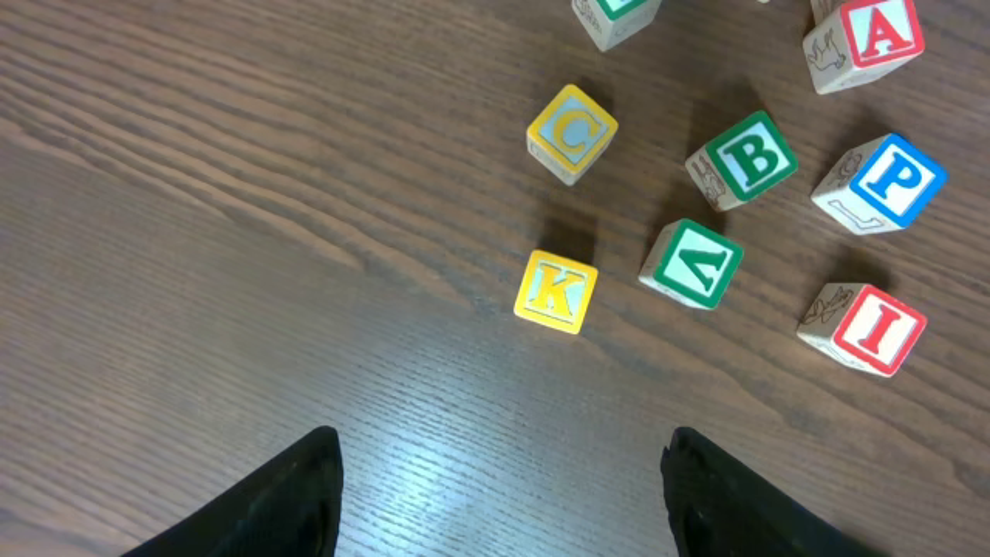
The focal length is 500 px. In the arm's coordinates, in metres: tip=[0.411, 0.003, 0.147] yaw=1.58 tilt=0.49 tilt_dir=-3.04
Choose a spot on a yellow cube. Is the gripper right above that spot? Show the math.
Yellow cube: at (559, 280)
Where the gripper would land: (511, 357)
Gap right in the image ≈ 0.020 m
Gap up in the image ≈ 0.038 m
Image right, in the arm's axes = (cos(yaw), sin(yaw)) = (cos(1.58), sin(1.58)) = (-0.009, 1.000)
Image up, in the arm's axes = (-sin(yaw), cos(yaw)) = (-1.000, -0.009)
Move = gap right × image right + gap up × image up = 0.020 × (-0.009, 1.000) + 0.038 × (-1.000, -0.009) = (-0.038, 0.020) m
New position = tip + move = (0.411, 0.003) + (-0.038, 0.020) = (0.373, 0.023) m
Length of the move = √((-0.038)² + 0.020²) = 0.043 m
Lined up (within 0.02 m)? 0.043 ≥ 0.02, so no
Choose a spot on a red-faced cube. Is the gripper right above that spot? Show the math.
Red-faced cube: at (860, 325)
Where the gripper would land: (511, 357)
Gap right in the image ≈ 0.147 m
Gap up in the image ≈ 0.021 m
Image right, in the arm's axes = (cos(yaw), sin(yaw)) = (cos(1.58), sin(1.58)) = (-0.009, 1.000)
Image up, in the arm's axes = (-sin(yaw), cos(yaw)) = (-1.000, -0.009)
Move = gap right × image right + gap up × image up = 0.147 × (-0.009, 1.000) + 0.021 × (-1.000, -0.009) = (-0.022, 0.147) m
New position = tip + move = (0.411, 0.003) + (-0.022, 0.147) = (0.389, 0.150) m
Length of the move = √((-0.022)² + 0.147²) = 0.149 m
Lined up (within 0.02 m)? 0.149 ≥ 0.02, so no
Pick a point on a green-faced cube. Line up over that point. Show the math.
Green-faced cube: at (744, 163)
Where the gripper would land: (511, 357)
Gap right in the image ≈ 0.099 m
Gap up in the image ≈ 0.089 m
Image right, in the arm's axes = (cos(yaw), sin(yaw)) = (cos(1.58), sin(1.58)) = (-0.009, 1.000)
Image up, in the arm's axes = (-sin(yaw), cos(yaw)) = (-1.000, -0.009)
Move = gap right × image right + gap up × image up = 0.099 × (-0.009, 1.000) + 0.089 × (-1.000, -0.009) = (-0.090, 0.098) m
New position = tip + move = (0.411, 0.003) + (-0.090, 0.098) = (0.321, 0.101) m
Length of the move = √((-0.090)² + 0.098²) = 0.133 m
Lined up to begin with (within 0.02 m)? 0.133 ≥ 0.02, so no
